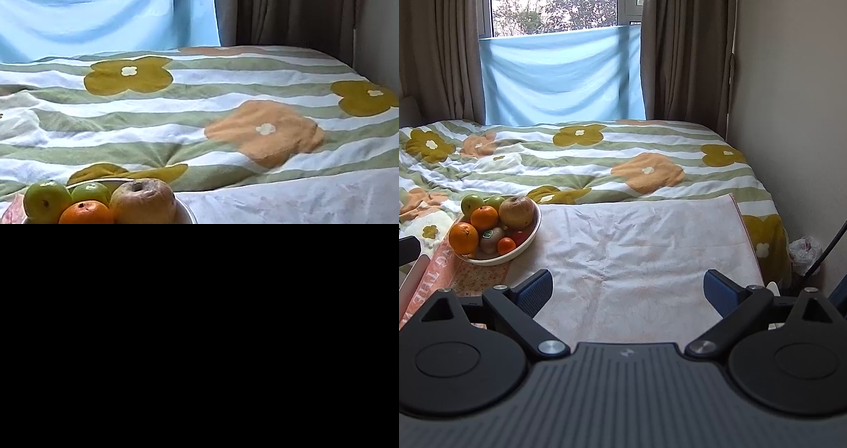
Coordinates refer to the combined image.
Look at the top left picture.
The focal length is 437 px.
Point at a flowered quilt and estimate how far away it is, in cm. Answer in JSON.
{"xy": [54, 116], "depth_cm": 110.4}
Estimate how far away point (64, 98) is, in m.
1.180
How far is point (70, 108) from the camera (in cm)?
113.8
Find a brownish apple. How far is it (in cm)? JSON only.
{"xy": [143, 210], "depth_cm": 44.8}
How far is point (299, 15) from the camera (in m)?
1.571
